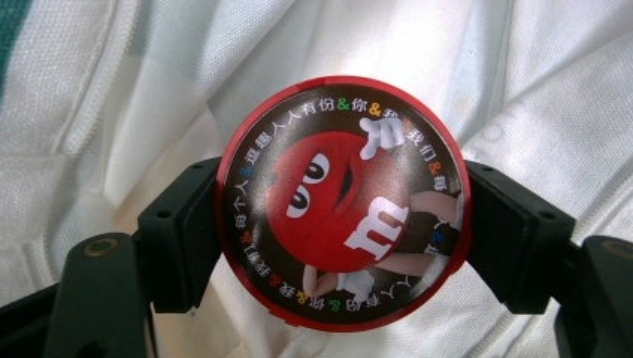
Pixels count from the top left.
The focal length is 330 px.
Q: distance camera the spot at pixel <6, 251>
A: The depth is 8.0 cm.
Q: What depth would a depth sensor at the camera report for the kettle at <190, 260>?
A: I can't spot any kettle.
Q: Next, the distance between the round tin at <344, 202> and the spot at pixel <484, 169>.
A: Around 4.1 cm.
